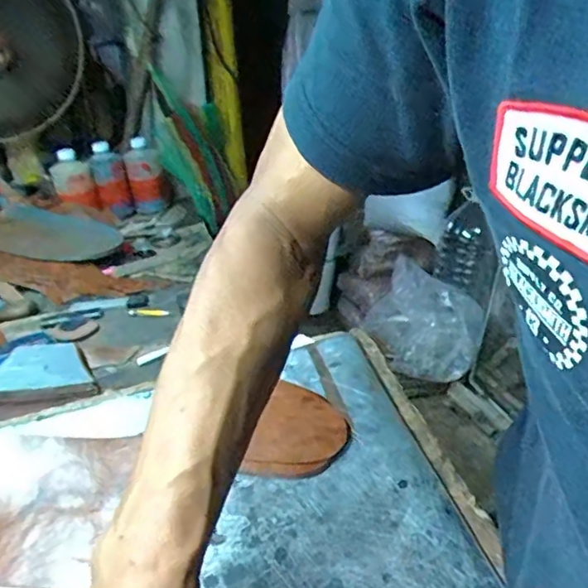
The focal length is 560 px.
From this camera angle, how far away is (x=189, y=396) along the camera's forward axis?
0.31m

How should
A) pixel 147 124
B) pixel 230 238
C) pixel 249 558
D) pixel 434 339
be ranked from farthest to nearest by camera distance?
pixel 434 339 → pixel 147 124 → pixel 249 558 → pixel 230 238

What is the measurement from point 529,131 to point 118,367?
573 mm

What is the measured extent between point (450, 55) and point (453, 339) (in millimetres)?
1627

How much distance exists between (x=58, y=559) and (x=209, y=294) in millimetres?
248

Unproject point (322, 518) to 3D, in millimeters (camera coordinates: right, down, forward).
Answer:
(22, 171, 430)

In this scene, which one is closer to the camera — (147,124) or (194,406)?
(194,406)

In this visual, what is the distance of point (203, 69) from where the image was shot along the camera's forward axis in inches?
49.88

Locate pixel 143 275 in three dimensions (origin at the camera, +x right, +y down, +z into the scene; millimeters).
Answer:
(-253, -31, 950)

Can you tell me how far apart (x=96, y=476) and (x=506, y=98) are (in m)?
0.44

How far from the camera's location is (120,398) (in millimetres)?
583

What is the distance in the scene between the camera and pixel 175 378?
322 millimetres

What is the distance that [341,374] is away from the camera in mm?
559

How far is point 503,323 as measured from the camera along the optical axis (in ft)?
6.16

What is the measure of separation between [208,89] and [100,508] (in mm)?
1036

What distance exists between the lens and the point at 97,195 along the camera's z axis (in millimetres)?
1093

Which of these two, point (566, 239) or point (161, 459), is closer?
point (566, 239)

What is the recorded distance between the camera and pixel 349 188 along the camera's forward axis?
0.32 meters

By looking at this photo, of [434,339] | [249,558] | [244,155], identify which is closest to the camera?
[249,558]

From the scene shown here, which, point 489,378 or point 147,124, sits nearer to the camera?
point 147,124

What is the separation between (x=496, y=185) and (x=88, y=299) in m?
0.71

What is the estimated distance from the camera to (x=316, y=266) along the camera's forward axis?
38.7 cm

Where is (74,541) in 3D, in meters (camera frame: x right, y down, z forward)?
(-0.170, 0.191, 0.435)
